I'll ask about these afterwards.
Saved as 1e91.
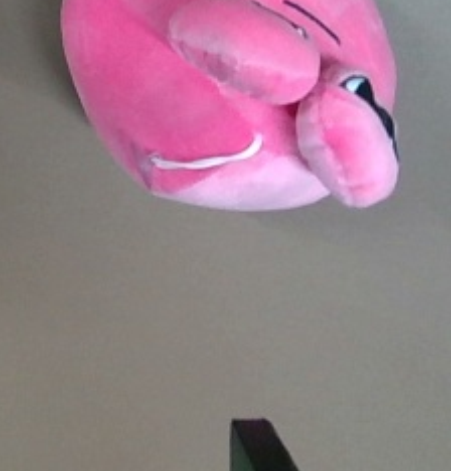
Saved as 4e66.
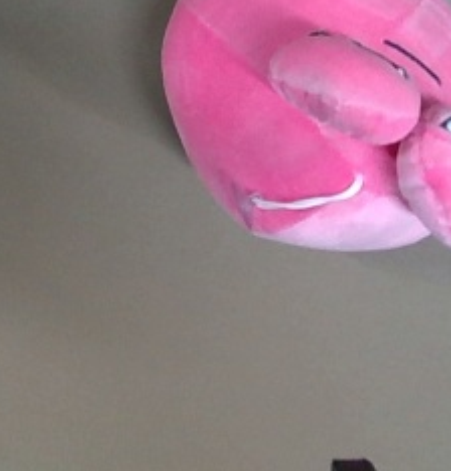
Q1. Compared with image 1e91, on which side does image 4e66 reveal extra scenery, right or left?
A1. Left.

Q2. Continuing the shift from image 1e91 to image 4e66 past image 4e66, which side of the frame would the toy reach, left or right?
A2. Right.

